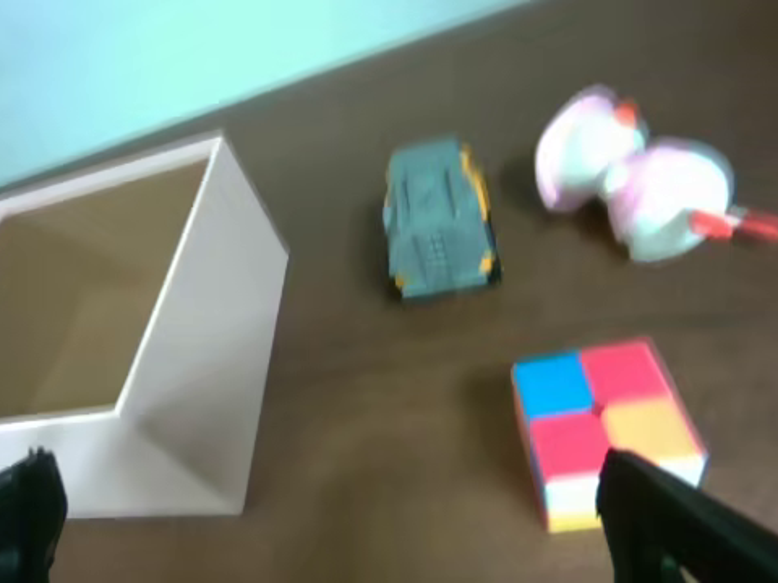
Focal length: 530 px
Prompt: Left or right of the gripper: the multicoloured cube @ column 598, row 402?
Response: right

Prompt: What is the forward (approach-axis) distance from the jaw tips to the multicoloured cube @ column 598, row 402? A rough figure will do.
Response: 3 inches

